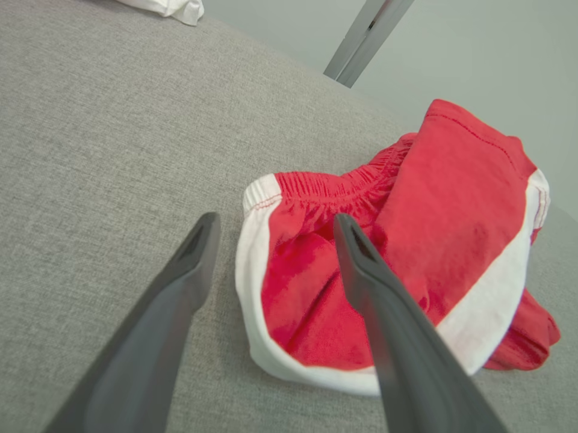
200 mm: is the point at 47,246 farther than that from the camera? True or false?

false

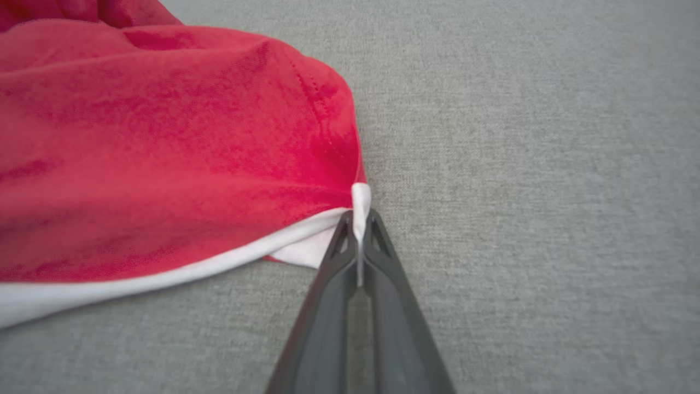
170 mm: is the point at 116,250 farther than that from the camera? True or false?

false

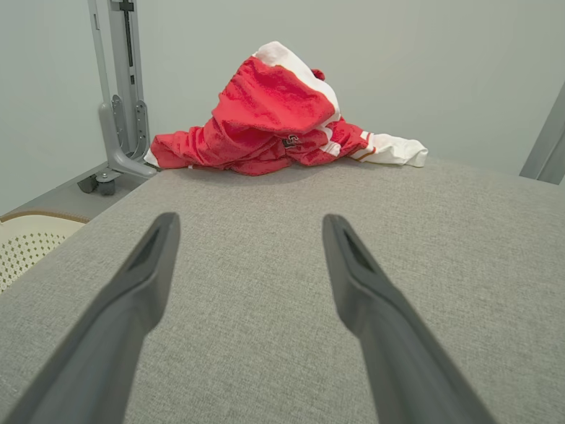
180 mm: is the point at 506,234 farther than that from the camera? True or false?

true

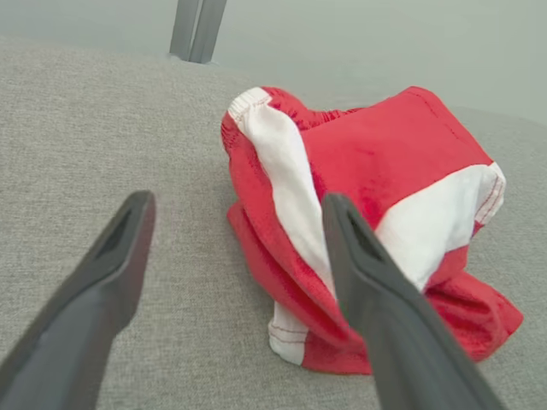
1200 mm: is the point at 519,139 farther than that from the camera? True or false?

false

